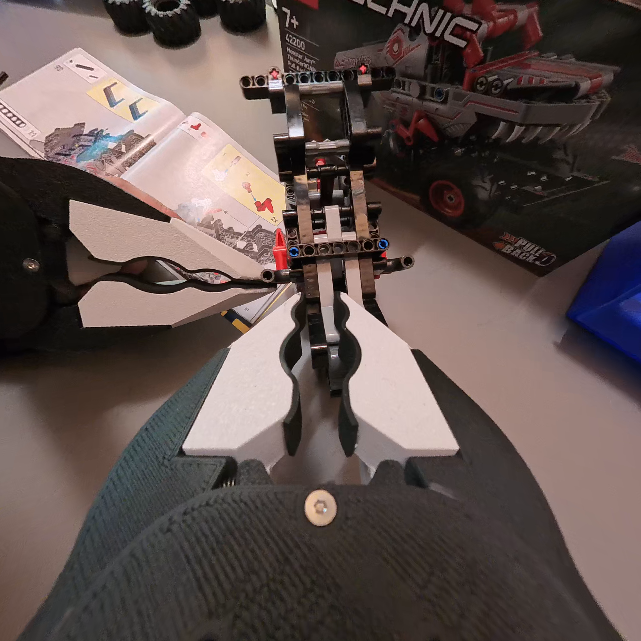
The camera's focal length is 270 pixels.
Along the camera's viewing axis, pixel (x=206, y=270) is 15 cm out.
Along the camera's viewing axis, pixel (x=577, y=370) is 20 cm out.
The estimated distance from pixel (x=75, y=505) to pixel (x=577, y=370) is 36 cm.
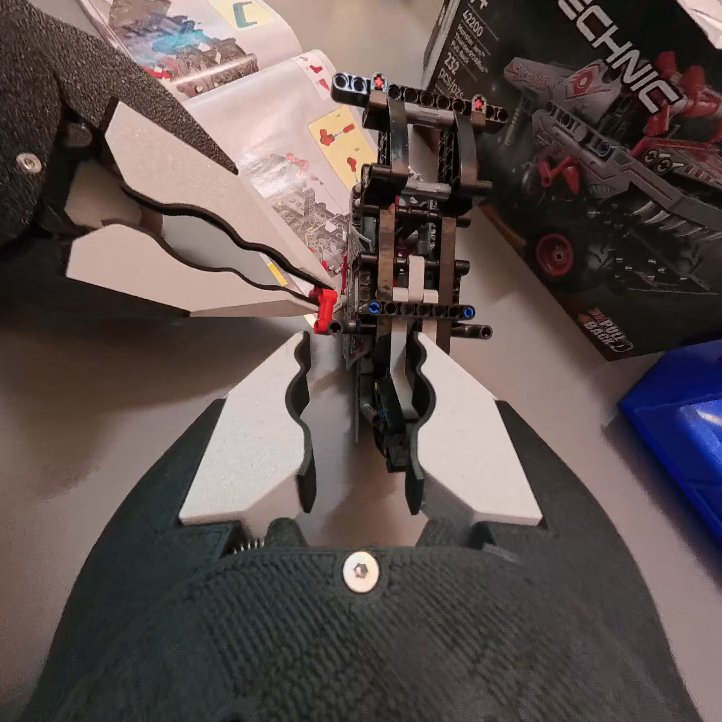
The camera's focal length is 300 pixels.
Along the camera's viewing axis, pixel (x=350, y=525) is 19 cm out.
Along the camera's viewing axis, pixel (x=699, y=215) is 16 cm out.
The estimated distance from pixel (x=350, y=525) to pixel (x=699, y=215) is 26 cm.
